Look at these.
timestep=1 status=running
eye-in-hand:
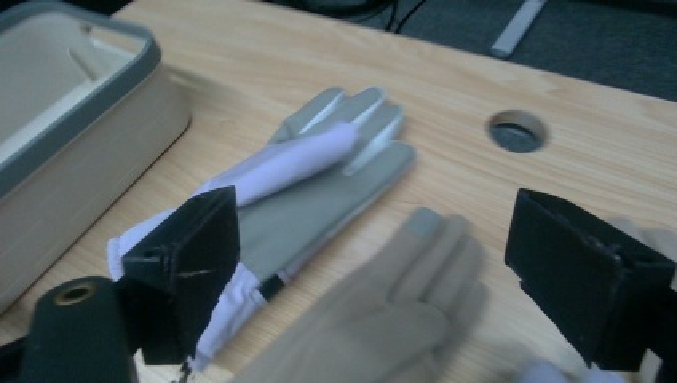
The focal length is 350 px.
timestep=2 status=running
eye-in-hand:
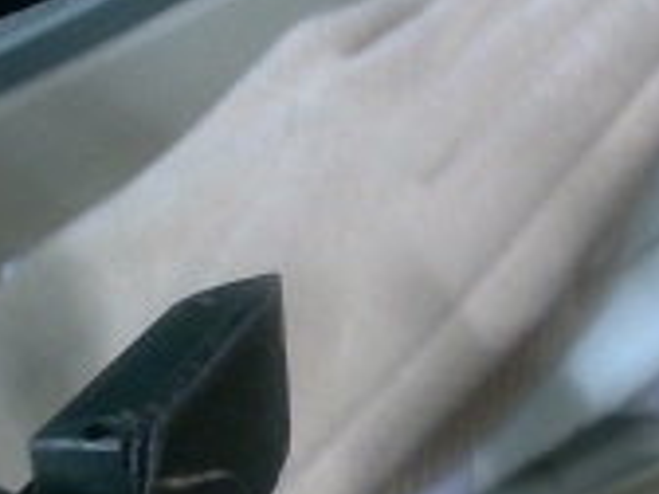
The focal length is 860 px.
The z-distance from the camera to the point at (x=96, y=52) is 25 cm.
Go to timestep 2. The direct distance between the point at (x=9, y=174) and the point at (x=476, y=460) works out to 16 cm.
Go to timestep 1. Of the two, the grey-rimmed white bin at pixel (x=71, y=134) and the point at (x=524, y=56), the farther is the point at (x=524, y=56).
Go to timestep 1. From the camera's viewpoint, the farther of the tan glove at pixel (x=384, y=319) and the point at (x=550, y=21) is the point at (x=550, y=21).
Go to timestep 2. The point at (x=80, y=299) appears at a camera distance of 19 cm.
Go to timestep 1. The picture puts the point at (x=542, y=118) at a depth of 30 cm.
